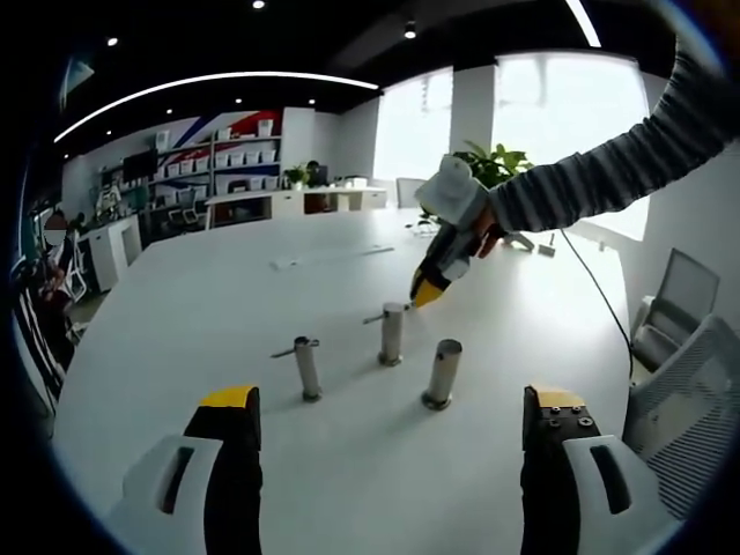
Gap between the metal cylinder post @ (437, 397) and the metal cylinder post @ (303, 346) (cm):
8.8
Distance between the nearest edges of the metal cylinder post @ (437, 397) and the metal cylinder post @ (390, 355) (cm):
4.9
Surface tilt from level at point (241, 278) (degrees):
0
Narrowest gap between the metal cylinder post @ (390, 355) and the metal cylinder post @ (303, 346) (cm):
6.8
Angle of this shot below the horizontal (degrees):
23
